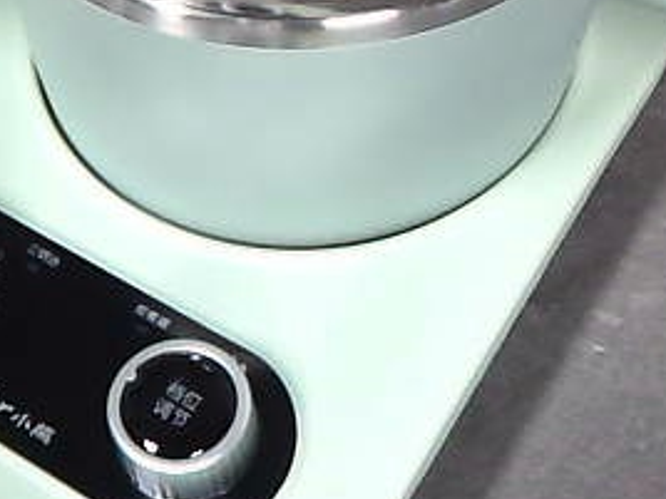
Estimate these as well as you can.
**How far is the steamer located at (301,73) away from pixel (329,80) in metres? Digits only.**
0.006

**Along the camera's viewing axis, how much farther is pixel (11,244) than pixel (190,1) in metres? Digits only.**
0.072

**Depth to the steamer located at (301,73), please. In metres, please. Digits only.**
0.229

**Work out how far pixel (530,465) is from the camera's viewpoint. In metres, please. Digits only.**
0.321

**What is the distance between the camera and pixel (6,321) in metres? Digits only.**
0.276

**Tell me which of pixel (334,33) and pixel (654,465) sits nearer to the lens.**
pixel (334,33)

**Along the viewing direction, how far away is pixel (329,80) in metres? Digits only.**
0.232

